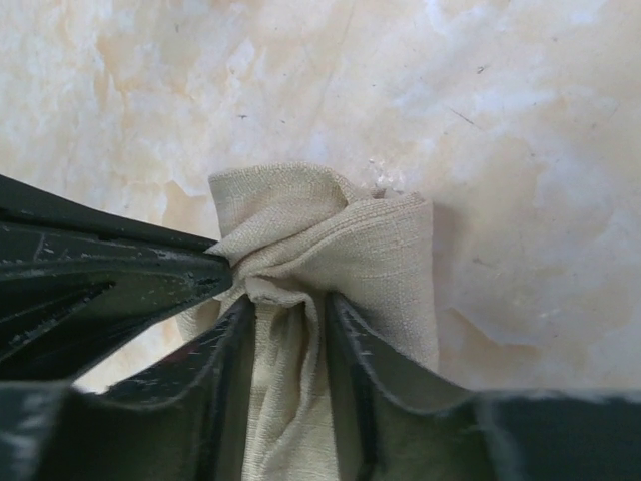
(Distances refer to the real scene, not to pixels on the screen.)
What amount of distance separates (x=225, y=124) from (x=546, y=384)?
0.163 meters

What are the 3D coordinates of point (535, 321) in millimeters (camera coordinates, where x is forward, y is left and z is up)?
(130, -63, -24)

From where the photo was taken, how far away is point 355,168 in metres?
0.164

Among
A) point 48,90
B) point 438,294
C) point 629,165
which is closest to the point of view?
point 629,165

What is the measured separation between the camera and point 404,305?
12.8cm

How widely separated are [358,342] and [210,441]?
4.5 centimetres

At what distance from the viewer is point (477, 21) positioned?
0.146 metres

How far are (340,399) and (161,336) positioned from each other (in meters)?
0.144

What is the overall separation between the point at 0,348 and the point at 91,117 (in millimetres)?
198

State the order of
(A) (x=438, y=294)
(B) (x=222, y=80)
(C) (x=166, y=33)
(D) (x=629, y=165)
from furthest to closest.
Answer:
(C) (x=166, y=33) > (B) (x=222, y=80) > (A) (x=438, y=294) > (D) (x=629, y=165)

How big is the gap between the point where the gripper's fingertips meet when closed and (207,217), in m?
0.075

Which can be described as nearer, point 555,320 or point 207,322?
point 555,320

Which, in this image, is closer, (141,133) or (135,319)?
(135,319)

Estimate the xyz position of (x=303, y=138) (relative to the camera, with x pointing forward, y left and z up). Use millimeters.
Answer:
(178, 7, 42)

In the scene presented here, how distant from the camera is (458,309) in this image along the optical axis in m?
0.141

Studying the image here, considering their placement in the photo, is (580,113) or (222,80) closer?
(580,113)

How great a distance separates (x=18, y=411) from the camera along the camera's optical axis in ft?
0.103

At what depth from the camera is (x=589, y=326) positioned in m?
0.123

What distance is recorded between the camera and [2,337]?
102 mm

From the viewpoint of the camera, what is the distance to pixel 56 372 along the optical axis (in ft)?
0.387

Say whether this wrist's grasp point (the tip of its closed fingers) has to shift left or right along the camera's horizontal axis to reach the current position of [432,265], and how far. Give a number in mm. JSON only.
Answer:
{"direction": "right", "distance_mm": 47}

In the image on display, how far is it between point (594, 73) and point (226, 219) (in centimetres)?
11.7

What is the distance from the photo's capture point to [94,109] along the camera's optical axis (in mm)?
258

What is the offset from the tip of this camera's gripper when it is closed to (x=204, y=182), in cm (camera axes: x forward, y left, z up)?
(5.6, 4.5, 4.9)

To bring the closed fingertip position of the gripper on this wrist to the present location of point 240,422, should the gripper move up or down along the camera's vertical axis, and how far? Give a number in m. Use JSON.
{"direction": "down", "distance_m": 0.019}

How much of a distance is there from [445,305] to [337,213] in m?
0.049

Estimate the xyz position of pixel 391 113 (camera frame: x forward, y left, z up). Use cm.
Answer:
(15.9, -2.6, 4.6)
